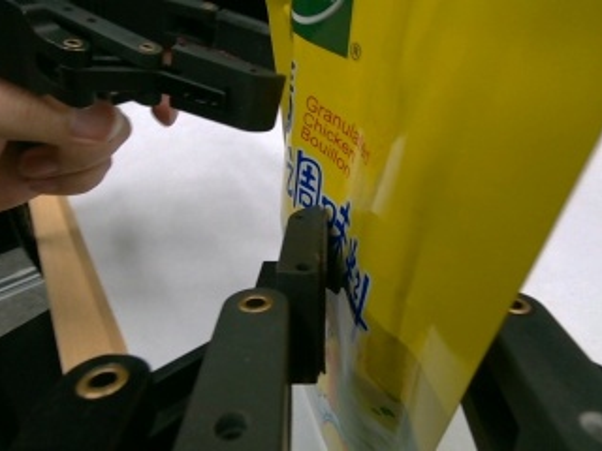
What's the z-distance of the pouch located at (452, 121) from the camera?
5.0 centimeters
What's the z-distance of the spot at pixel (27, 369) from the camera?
28.3 centimeters
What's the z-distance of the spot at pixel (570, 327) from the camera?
19.2 centimeters
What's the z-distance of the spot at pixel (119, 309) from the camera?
23.7 centimeters
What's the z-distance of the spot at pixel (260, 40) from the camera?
18.4 centimeters
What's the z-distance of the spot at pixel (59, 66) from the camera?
13.2 centimeters
